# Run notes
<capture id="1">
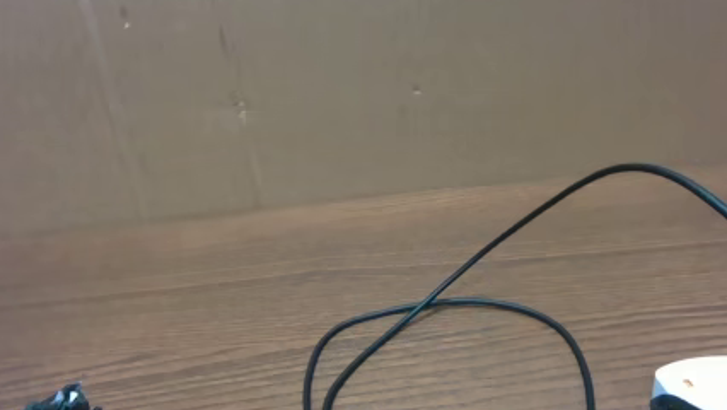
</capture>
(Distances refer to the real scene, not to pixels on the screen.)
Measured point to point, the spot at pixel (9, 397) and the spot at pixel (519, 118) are 527 millimetres apart.
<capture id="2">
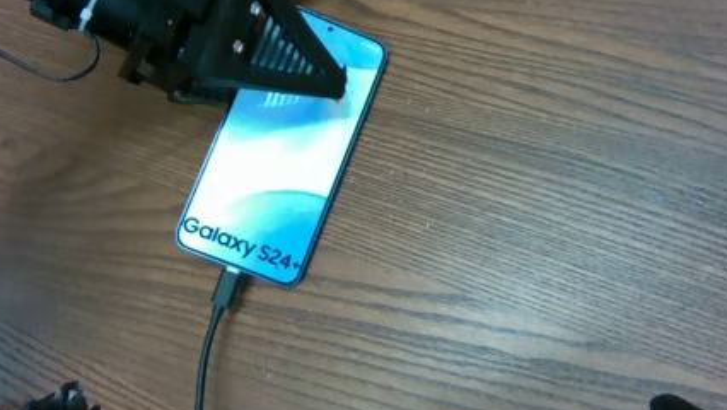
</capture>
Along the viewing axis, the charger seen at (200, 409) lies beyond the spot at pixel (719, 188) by 50 millimetres.
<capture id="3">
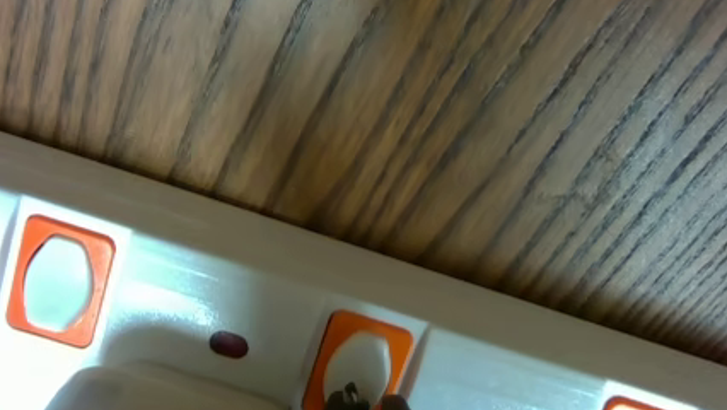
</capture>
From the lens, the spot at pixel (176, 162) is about 109 millimetres away.
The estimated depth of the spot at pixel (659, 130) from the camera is 96 millimetres.
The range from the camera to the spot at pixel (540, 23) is 90 millimetres.
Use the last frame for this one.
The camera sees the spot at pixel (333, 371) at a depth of 99 millimetres.
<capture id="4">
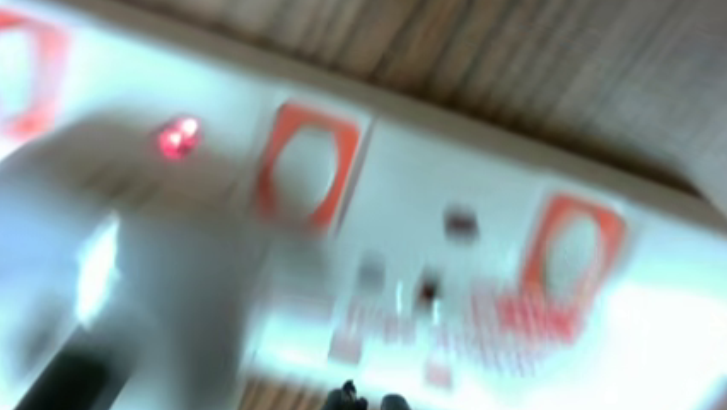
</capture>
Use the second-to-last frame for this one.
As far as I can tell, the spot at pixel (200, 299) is 95 millimetres from the camera.
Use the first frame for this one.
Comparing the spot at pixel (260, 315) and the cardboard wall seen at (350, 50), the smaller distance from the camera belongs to the spot at pixel (260, 315).
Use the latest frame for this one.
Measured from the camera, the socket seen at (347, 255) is 109 millimetres away.
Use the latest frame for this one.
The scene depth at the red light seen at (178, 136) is 99 millimetres.
